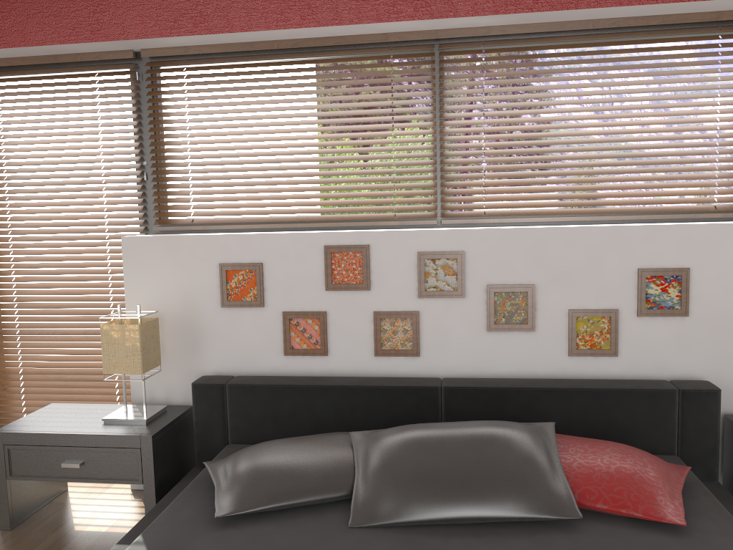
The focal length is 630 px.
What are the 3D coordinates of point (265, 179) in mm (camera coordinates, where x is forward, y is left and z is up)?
(3147, 499, 474)

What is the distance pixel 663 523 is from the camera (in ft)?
6.37

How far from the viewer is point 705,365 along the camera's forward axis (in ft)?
8.61

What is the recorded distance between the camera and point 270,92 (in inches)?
120

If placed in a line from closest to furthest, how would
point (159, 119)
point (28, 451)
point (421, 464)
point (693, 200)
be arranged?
point (421, 464), point (28, 451), point (693, 200), point (159, 119)

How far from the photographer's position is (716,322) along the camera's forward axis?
8.54 feet

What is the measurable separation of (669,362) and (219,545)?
1.91m

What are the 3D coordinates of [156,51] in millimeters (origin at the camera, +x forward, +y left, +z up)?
(3074, 1017, 1083)

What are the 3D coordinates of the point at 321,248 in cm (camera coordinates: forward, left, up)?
(280, 20, 12)

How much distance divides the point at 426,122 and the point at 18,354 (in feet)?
7.98

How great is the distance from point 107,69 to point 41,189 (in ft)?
2.30

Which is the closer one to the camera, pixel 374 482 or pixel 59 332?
pixel 374 482

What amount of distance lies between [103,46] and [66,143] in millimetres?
564

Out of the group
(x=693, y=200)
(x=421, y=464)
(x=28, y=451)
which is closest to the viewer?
(x=421, y=464)

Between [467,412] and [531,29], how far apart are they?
5.59 ft

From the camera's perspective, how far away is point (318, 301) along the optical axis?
2.82 metres

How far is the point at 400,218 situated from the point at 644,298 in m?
1.12

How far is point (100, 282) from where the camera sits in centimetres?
327

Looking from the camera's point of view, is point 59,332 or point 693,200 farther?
point 59,332

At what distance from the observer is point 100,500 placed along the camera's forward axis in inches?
115

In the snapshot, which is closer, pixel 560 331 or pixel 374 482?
pixel 374 482

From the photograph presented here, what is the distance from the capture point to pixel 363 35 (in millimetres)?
2931

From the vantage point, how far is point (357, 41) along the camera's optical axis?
9.64 feet
